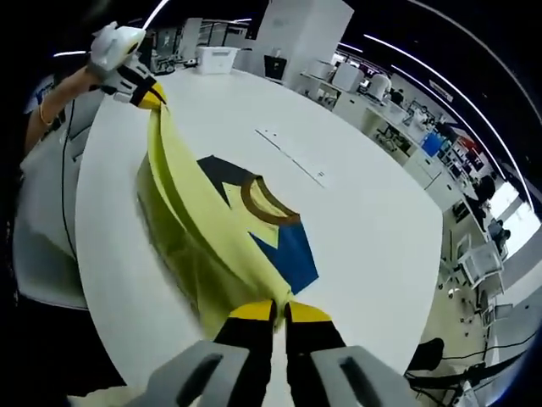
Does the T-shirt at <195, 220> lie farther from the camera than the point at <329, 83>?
nope
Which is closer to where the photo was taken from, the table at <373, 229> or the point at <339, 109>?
the table at <373, 229>
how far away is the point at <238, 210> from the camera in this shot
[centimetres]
about 31.7 centimetres
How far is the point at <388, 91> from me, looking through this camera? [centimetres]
about 274.0 centimetres
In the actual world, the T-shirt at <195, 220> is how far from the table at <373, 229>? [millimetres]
about 394 millimetres
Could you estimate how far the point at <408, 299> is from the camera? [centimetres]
about 30.2 centimetres
